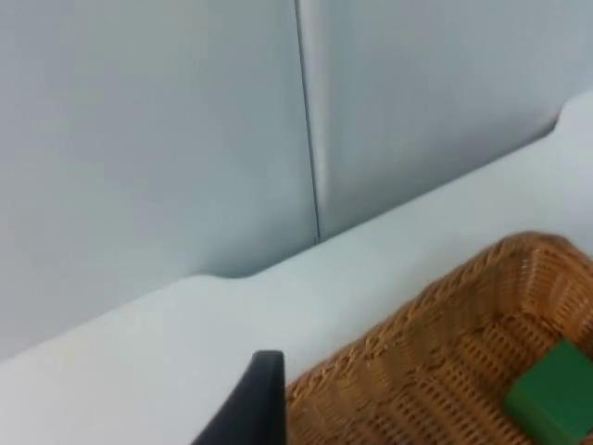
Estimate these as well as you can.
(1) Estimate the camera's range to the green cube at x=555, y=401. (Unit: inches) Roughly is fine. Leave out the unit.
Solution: 14
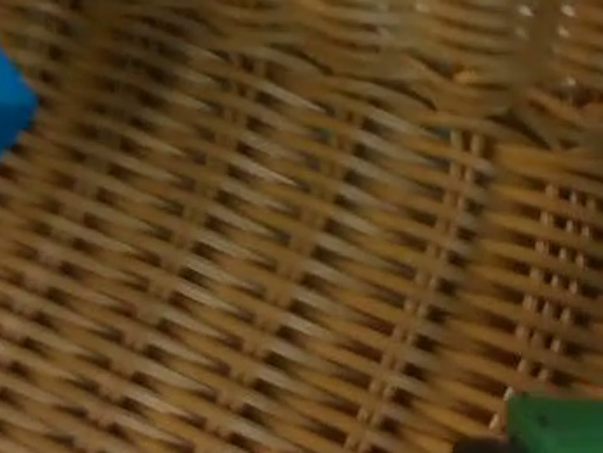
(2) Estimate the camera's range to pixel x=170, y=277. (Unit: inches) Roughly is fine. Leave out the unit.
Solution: 8
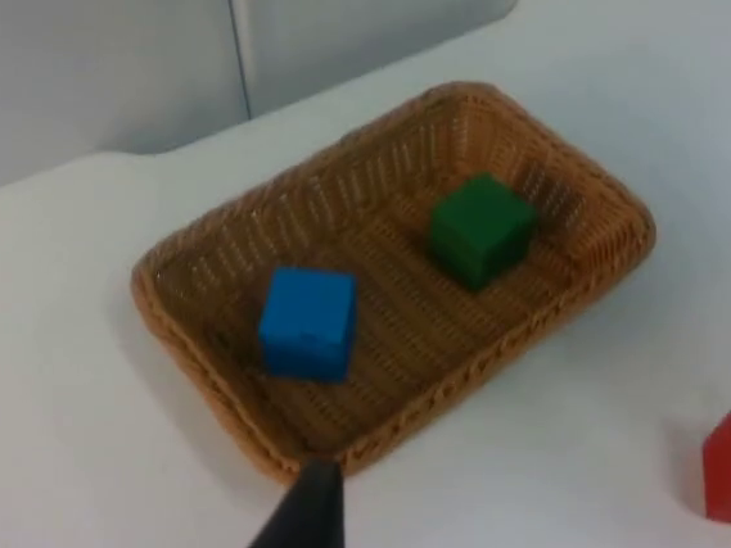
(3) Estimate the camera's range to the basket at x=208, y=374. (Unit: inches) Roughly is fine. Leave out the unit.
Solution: 17
